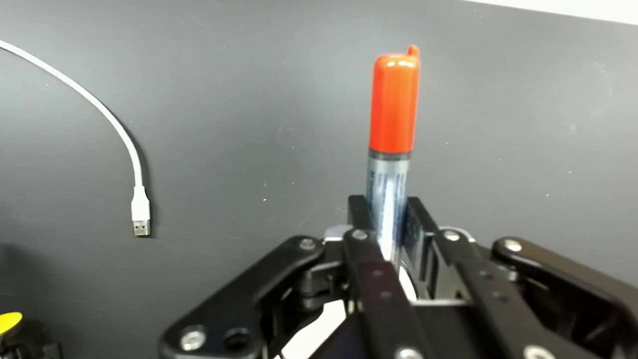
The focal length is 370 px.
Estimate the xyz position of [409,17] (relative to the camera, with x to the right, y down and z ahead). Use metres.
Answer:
(0.087, -0.160, 0.357)

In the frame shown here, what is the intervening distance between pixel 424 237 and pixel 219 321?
3.21 inches

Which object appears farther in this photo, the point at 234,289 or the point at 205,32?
the point at 205,32

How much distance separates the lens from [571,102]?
36.5 cm

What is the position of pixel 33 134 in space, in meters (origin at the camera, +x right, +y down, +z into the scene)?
(-0.238, -0.039, 0.303)

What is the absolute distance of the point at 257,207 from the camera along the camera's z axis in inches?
12.44

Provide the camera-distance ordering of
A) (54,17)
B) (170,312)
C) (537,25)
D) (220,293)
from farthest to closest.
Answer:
(537,25)
(54,17)
(170,312)
(220,293)

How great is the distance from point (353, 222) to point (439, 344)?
6.9 cm

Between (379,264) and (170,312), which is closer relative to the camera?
(379,264)

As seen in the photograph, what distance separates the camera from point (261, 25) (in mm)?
339

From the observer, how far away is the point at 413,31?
14.01 inches

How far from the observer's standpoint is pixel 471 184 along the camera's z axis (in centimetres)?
34.2

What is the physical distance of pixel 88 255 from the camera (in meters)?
0.295

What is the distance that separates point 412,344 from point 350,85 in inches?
11.62

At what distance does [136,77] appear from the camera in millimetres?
319

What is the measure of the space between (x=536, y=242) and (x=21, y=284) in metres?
0.440

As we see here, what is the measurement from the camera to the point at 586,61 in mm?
373
